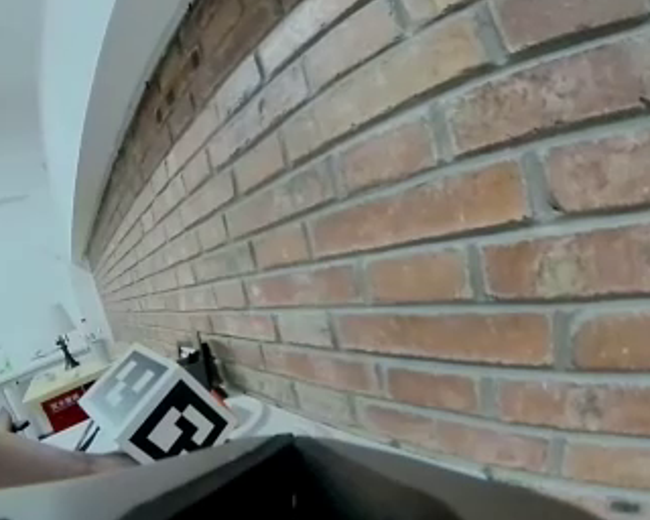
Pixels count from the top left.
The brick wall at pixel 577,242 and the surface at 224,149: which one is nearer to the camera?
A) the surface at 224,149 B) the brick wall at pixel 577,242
B) the brick wall at pixel 577,242
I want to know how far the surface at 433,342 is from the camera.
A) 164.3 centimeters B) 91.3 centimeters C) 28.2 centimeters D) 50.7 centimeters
C) 28.2 centimeters
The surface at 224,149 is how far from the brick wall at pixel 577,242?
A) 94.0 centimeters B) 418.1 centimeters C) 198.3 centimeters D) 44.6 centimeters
D) 44.6 centimeters
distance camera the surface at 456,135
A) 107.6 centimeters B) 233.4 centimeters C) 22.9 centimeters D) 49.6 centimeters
C) 22.9 centimeters
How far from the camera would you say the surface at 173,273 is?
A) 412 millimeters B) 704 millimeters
B) 704 millimeters
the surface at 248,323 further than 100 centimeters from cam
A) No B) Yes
A) No
